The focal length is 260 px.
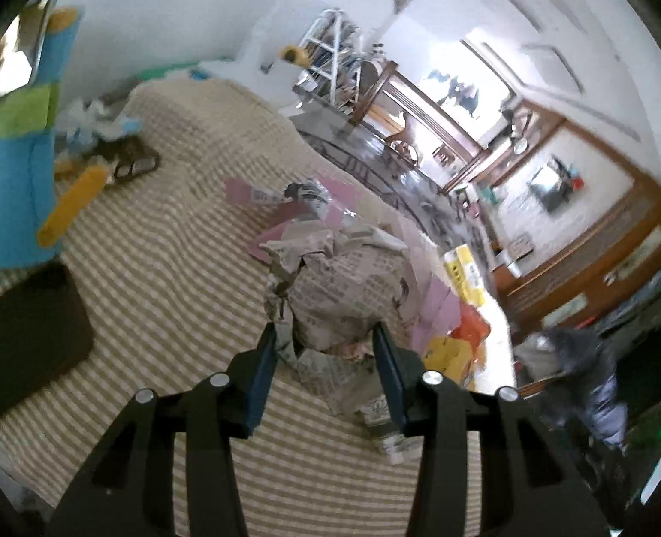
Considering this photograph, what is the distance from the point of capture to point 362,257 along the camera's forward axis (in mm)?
121

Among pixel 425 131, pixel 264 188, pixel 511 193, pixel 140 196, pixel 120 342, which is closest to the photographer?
pixel 120 342

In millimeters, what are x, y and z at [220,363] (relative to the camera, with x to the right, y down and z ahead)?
(-82, 71, 177)

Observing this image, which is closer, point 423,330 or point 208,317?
point 208,317

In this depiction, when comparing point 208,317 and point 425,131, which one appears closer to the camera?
point 208,317

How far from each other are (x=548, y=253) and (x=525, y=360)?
86.08 inches

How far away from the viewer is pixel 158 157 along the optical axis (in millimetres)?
226

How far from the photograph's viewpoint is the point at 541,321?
1901 mm

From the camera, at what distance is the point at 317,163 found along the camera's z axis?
1.307 feet

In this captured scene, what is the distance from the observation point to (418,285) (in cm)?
29.5

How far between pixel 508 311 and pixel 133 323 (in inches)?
114.65

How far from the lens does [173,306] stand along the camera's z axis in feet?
0.573

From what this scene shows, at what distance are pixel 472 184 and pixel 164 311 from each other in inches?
169.65

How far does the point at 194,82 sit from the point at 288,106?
0.183 metres

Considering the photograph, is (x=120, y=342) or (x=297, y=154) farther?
(x=297, y=154)

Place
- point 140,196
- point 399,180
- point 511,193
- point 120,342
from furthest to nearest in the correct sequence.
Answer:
point 511,193
point 399,180
point 140,196
point 120,342

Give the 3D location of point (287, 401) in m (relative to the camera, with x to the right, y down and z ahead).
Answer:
(-0.034, 0.106, 0.189)

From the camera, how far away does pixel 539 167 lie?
8.677ft

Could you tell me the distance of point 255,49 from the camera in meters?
0.358

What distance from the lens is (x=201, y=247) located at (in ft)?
0.713

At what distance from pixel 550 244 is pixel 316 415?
3106 millimetres

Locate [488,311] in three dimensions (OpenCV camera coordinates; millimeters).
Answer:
(329, 90, 475)

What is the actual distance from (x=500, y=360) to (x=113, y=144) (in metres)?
0.667
